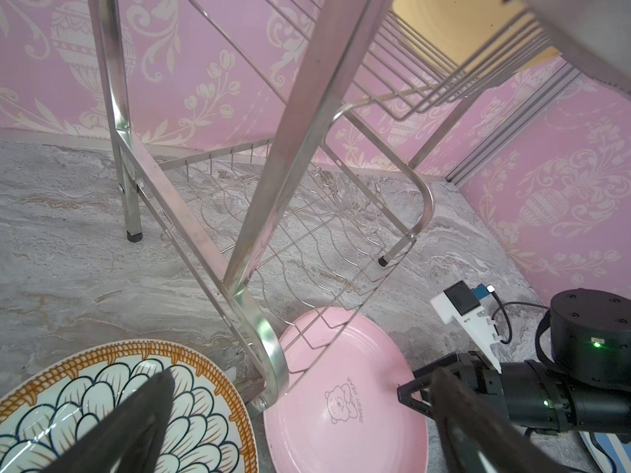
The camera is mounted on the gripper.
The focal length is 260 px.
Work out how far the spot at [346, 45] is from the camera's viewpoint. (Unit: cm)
That's 6.7 centimetres.
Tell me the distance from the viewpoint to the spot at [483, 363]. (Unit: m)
Estimated at 0.298 metres.
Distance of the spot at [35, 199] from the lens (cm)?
I'd say 28.5 centimetres.
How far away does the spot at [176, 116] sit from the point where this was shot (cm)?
It's roughly 40.1 centimetres from the lens.
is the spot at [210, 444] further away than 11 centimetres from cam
Yes.
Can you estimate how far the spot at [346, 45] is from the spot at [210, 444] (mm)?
294 millimetres
